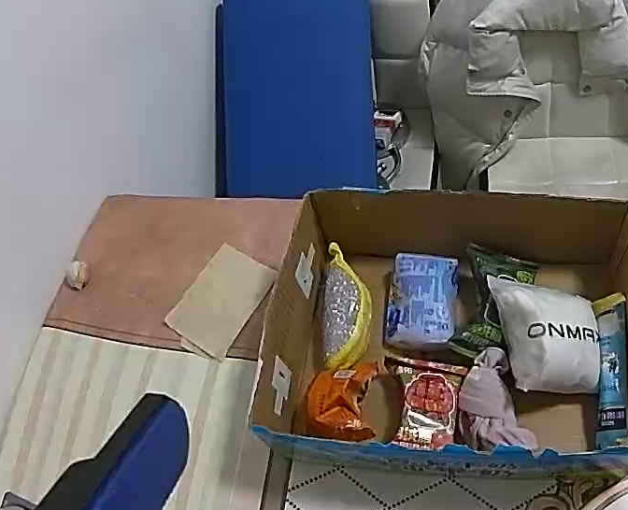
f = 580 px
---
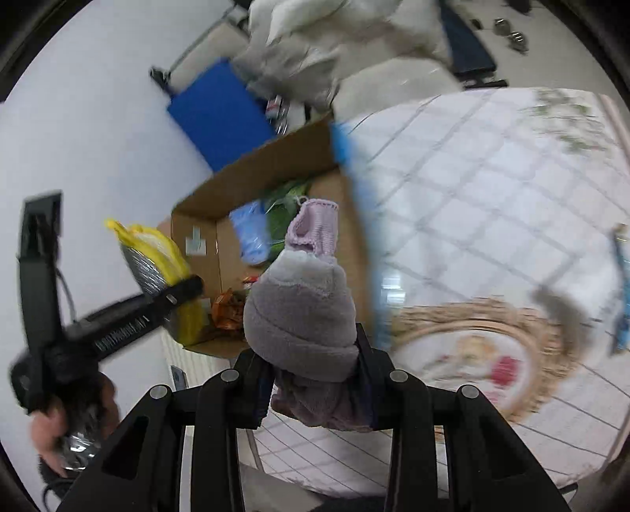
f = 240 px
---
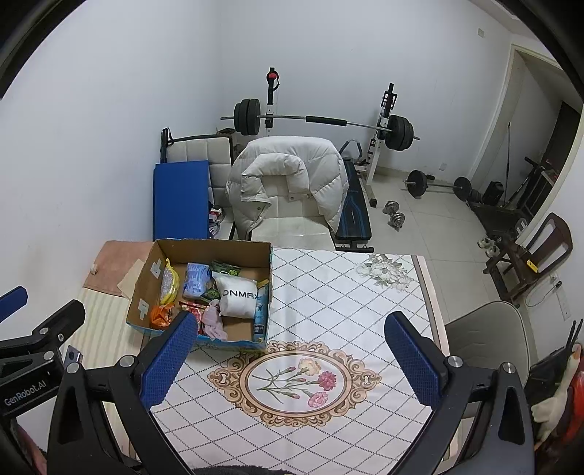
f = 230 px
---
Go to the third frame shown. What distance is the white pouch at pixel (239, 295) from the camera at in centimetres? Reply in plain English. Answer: Its depth is about 50.8 cm.
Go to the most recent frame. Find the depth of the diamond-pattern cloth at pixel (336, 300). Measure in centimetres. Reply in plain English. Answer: Around 59.5 cm.
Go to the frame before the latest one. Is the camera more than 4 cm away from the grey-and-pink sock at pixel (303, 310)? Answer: Yes.
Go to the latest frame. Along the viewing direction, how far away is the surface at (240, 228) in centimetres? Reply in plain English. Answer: It's roughly 118.4 cm from the lens.
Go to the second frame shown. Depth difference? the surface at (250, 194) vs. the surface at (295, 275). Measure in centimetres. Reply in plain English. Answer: Roughly 30.3 cm.
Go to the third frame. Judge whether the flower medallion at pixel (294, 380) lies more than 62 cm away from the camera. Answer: No.
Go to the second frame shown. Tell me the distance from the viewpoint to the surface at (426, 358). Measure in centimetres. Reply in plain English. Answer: About 27.3 cm.
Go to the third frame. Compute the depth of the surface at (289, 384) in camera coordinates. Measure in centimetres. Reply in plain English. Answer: The camera is 45.2 cm from the surface at (289, 384).
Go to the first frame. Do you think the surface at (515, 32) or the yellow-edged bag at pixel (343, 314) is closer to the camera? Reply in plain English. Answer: That would be the yellow-edged bag at pixel (343, 314).
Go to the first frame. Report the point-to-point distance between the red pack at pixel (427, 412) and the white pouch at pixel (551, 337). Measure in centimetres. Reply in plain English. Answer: It comes to 13.2 cm.
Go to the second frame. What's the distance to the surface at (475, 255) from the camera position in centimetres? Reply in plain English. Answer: Estimated at 24.4 cm.
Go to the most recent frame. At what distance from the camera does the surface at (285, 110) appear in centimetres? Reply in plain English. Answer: Approximately 183.0 cm.
